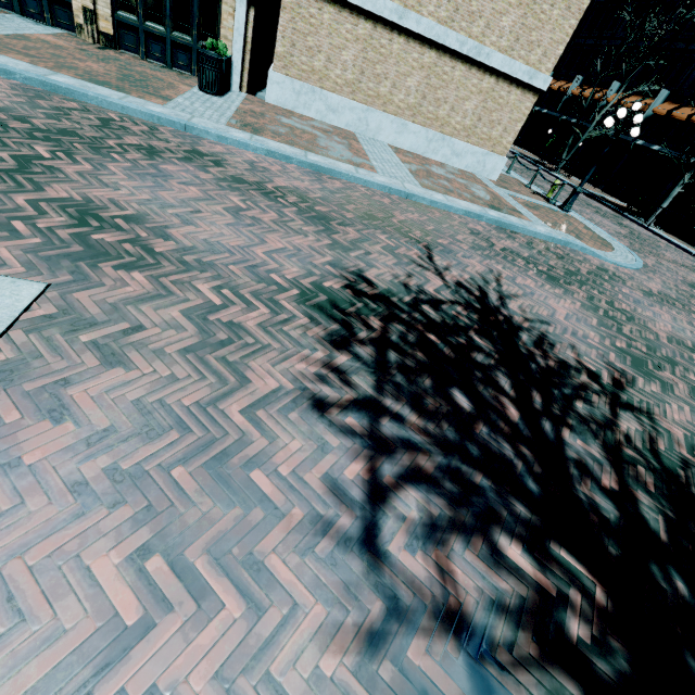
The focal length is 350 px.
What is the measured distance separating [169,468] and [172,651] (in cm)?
90

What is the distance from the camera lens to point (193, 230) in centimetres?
431

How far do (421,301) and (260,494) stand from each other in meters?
3.40

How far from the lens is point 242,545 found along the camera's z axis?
1.95 meters

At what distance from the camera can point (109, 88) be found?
730 centimetres

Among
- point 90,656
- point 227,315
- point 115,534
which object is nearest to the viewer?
point 90,656

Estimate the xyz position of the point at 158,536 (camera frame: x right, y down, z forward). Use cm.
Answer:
(-102, 102, 186)

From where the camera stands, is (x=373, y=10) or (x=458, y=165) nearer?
(x=373, y=10)

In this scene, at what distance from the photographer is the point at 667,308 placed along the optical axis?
27.2ft

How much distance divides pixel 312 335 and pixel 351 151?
8.48 metres

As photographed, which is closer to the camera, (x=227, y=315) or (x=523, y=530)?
(x=523, y=530)

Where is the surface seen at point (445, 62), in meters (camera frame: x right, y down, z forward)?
(3.28, -9.50, 11.59)

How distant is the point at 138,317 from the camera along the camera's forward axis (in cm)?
297

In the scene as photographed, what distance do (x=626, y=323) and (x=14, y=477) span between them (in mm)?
8676

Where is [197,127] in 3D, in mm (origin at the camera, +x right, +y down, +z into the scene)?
(-3050, -4459, 7047)

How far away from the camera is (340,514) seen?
225 cm

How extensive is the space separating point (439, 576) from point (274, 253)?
3840 mm

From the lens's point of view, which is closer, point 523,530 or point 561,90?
point 523,530

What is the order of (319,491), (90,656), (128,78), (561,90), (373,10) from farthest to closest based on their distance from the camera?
(561,90) → (373,10) → (128,78) → (319,491) → (90,656)

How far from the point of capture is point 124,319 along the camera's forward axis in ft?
9.54

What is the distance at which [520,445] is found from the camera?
3242 mm

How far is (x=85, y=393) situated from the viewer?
91.6 inches

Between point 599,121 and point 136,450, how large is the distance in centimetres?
4126
